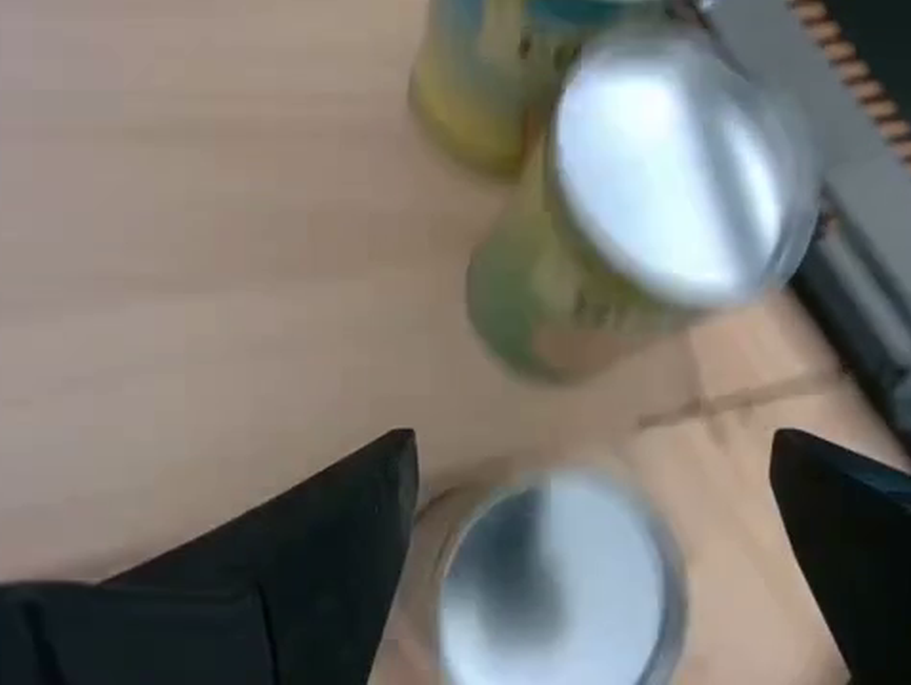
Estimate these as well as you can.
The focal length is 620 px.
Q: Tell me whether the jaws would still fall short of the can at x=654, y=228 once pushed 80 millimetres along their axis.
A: No
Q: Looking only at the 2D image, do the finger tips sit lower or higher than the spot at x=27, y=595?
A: Higher
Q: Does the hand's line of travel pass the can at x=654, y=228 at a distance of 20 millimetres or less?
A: No
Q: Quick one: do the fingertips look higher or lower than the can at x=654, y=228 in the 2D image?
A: Lower
